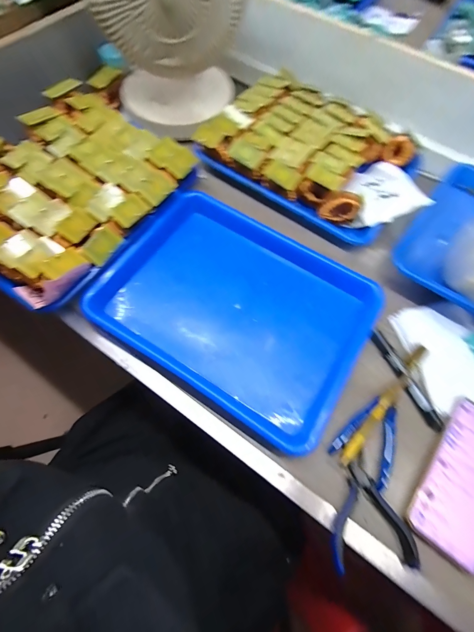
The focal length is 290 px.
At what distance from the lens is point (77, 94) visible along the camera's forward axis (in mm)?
446

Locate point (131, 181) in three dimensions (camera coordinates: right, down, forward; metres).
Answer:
(-0.147, -0.186, 0.397)

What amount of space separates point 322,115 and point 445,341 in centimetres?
40.6

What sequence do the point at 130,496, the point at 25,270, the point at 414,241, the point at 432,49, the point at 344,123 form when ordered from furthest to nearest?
1. the point at 432,49
2. the point at 344,123
3. the point at 414,241
4. the point at 25,270
5. the point at 130,496

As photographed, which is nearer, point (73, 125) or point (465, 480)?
point (465, 480)

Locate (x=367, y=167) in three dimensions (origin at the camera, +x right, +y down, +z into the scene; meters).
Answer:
(0.227, -0.258, 0.497)

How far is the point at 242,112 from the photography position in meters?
0.47

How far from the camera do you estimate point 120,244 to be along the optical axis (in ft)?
1.29

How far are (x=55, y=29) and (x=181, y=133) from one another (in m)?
0.23

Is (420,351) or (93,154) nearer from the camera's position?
(420,351)

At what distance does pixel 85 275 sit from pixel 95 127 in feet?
0.77

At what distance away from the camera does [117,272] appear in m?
0.39

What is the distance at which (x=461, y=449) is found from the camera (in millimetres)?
328

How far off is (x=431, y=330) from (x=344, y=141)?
1.057 ft

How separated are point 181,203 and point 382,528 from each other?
47.8 cm

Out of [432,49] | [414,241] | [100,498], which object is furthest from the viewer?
[432,49]

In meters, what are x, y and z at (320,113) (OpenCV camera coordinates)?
(0.141, -0.340, 0.483)

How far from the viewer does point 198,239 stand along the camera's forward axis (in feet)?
1.44

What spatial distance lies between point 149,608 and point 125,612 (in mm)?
13

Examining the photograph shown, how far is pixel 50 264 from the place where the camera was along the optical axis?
0.35 metres

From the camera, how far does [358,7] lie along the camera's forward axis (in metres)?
0.68

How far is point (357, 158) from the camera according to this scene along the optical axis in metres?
0.45

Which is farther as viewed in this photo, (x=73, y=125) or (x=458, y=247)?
(x=73, y=125)
